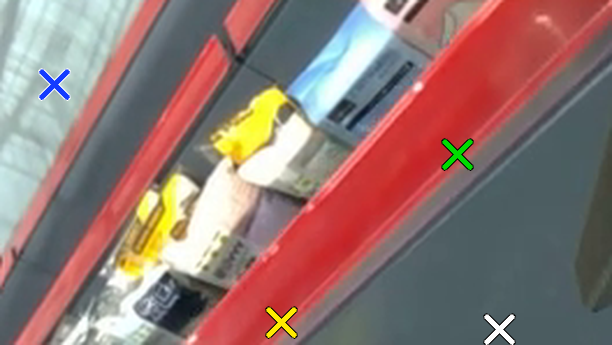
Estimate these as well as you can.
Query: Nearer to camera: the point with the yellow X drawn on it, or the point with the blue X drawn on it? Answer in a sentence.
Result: Comparing the point with the yellow X drawn on it and the point with the blue X drawn on it, the smaller distance from the camera belongs to the point with the yellow X drawn on it.
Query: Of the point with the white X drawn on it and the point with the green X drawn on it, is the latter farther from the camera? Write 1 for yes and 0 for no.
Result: 0
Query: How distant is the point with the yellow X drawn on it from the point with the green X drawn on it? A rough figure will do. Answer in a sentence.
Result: Between the point with the green X drawn on it and the point with the yellow X drawn on it, the distance is 12 cm.
